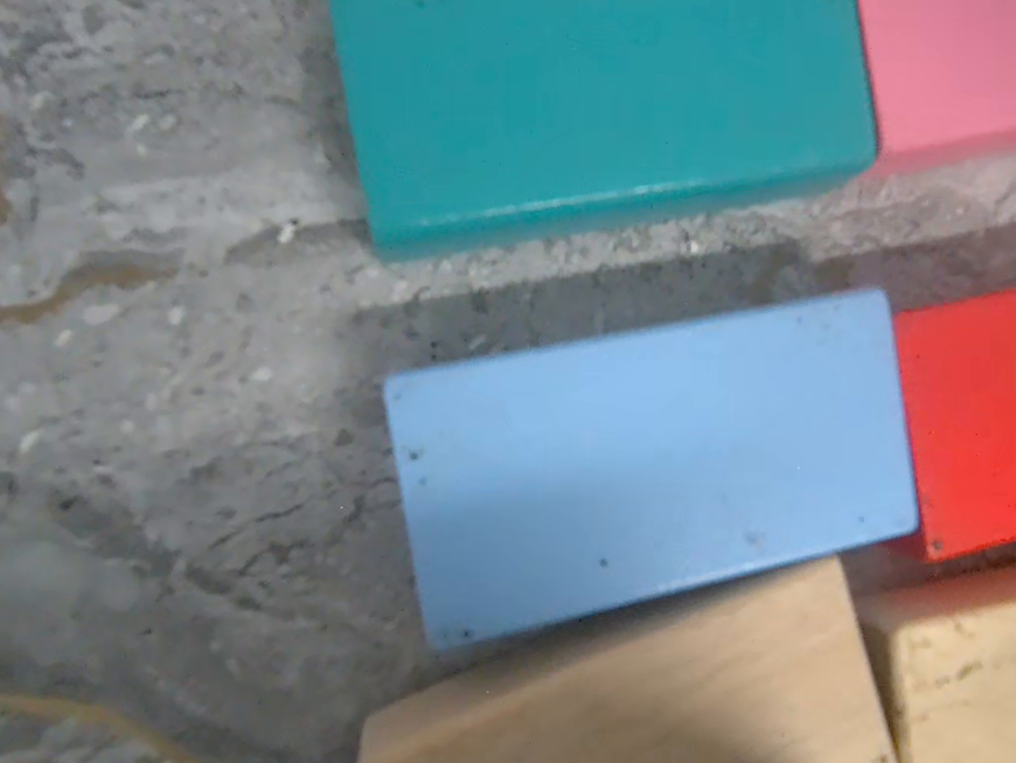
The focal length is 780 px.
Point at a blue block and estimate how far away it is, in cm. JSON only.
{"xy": [620, 469], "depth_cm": 8.7}
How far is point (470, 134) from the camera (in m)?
0.083
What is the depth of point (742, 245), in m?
0.106
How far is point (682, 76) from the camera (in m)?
0.088
